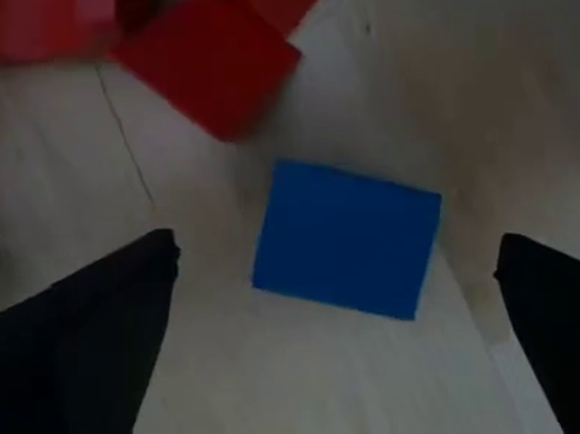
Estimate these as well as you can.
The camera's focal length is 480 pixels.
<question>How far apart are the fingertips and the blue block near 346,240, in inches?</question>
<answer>0.2 in</answer>
